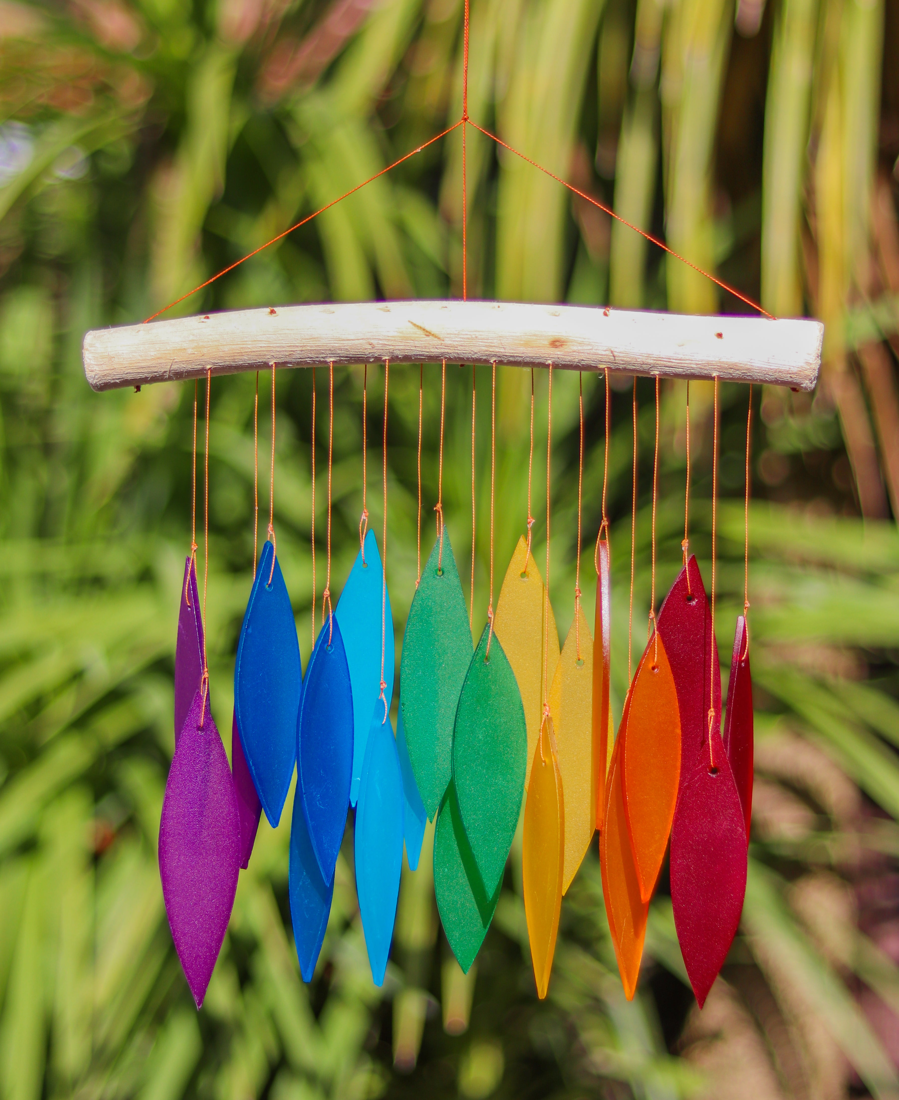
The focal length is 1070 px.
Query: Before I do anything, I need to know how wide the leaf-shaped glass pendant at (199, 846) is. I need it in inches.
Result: Somewhere near 1.3 inches.
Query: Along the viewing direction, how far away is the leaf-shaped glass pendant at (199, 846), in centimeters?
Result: Approximately 43.0 centimeters.
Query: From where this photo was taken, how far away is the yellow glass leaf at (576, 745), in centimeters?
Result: 44.0 centimeters from the camera.
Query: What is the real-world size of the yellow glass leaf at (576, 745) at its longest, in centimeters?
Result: I'd say 11.5 centimeters.
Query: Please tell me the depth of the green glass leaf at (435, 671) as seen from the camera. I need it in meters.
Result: That's 0.427 meters.
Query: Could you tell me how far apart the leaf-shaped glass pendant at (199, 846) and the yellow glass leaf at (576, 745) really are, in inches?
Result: Best guess: 6.2 inches.
